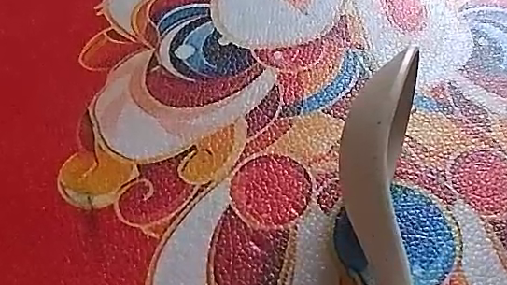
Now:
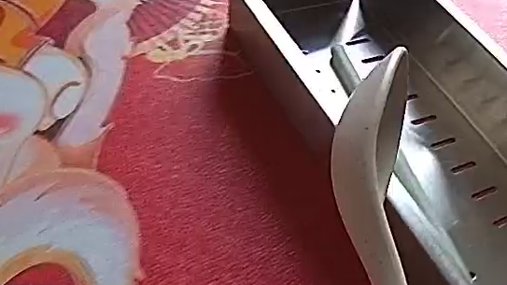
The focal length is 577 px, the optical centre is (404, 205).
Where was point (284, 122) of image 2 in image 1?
out of view
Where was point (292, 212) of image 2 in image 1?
out of view
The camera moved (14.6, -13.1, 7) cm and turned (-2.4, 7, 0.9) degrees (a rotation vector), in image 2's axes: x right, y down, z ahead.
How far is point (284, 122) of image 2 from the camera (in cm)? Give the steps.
In image 1: out of view, so can't triangulate
Depth by eye ≈ 25.4 cm
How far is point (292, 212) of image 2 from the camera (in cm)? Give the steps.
In image 1: out of view, so can't triangulate
Depth by eye ≈ 22.6 cm
